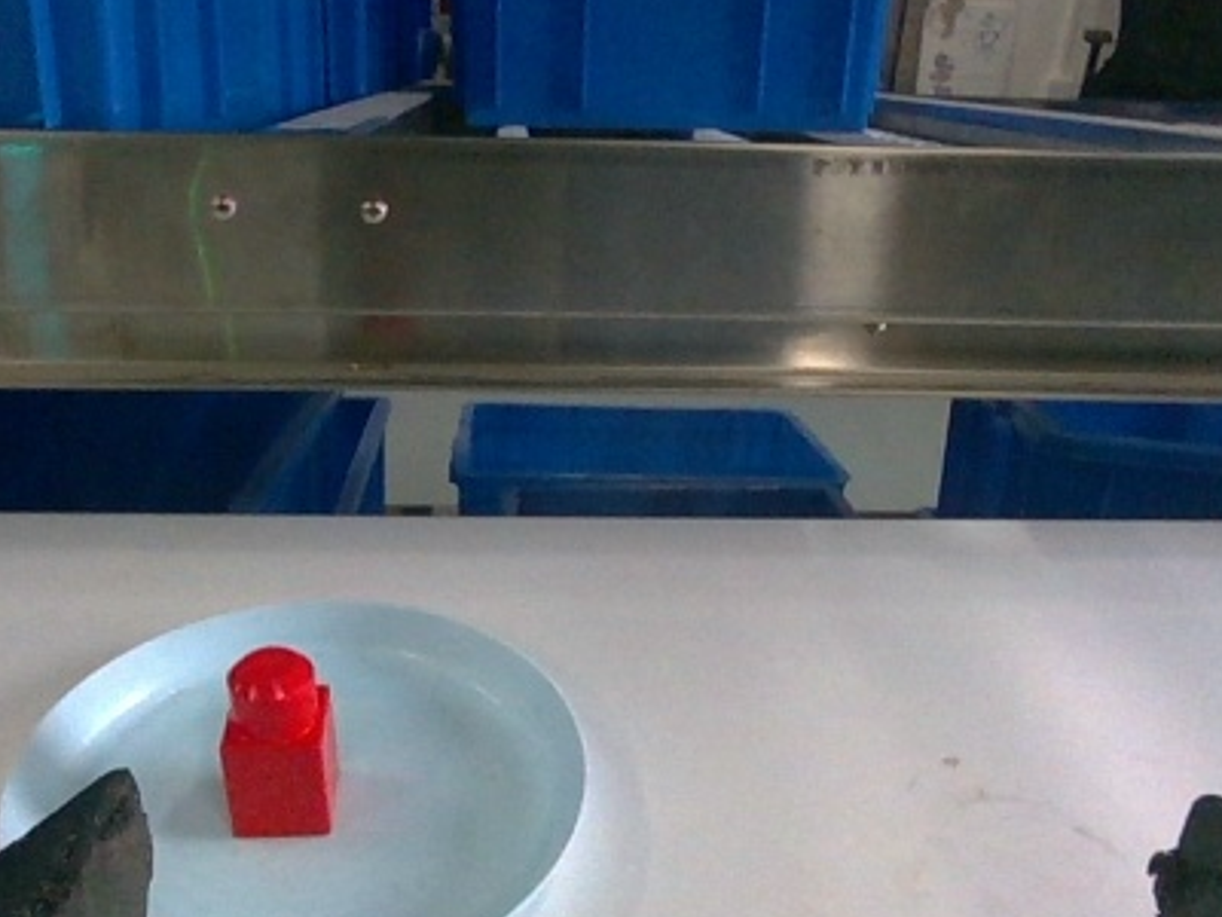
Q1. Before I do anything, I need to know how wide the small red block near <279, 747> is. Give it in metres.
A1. I'd estimate 0.035 m.

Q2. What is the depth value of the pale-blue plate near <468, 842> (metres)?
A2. Roughly 0.384 m.

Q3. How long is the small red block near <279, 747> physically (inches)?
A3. It measures roughly 2.4 in.

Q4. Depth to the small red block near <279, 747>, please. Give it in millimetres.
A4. Approximately 363 mm.

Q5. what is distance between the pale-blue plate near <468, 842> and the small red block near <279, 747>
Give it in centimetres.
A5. About 6.8 cm apart.

